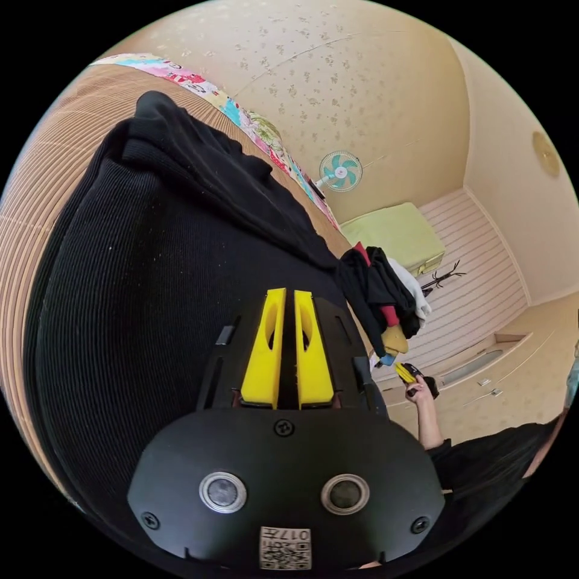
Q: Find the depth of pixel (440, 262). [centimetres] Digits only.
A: 186.0
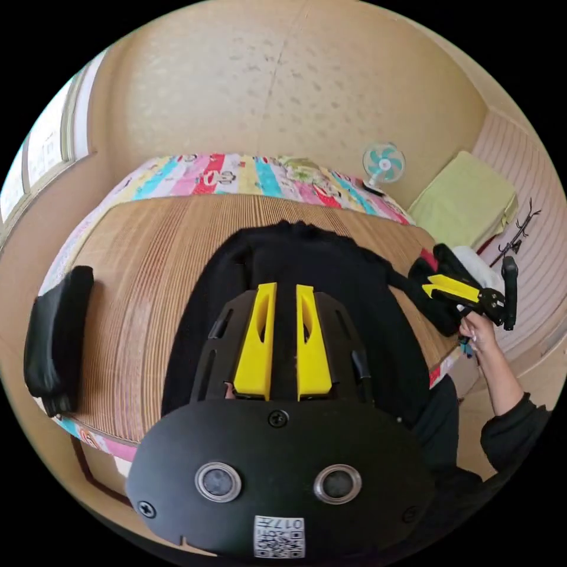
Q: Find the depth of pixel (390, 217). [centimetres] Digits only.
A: 96.4
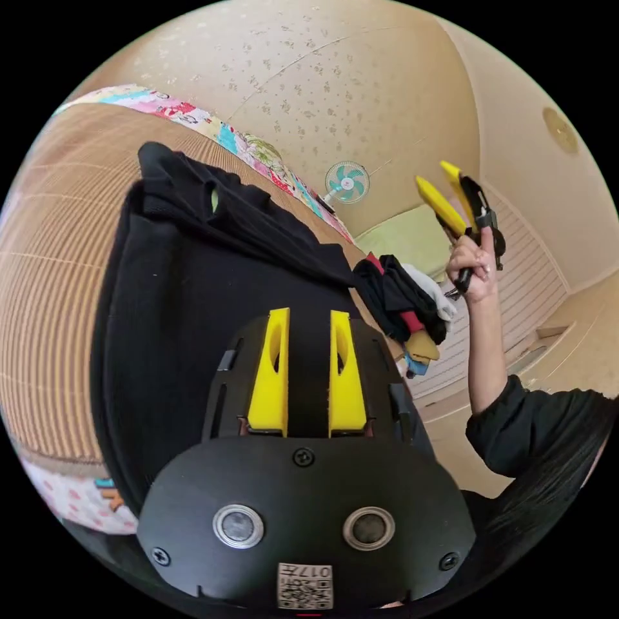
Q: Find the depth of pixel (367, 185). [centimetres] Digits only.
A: 130.5
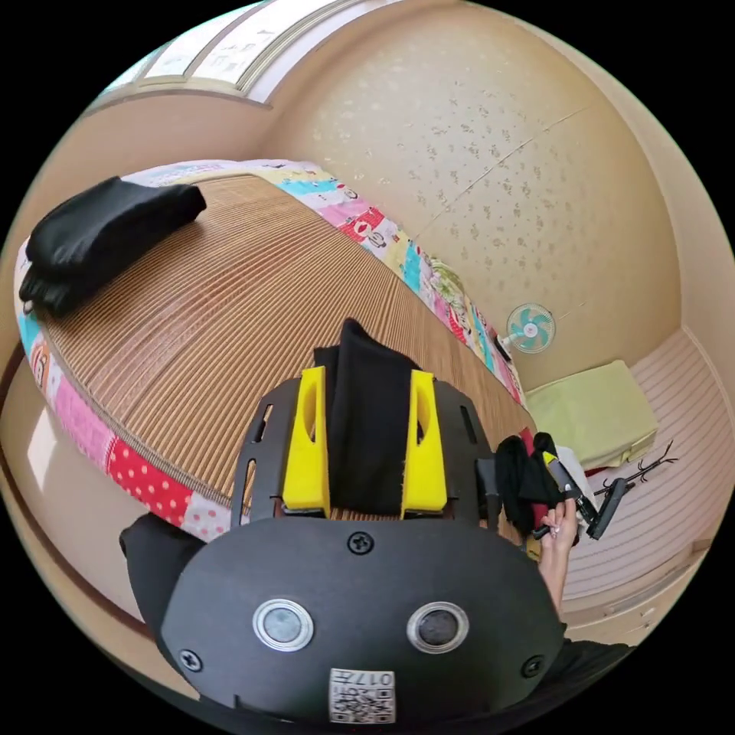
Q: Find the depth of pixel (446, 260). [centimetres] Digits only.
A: 149.3
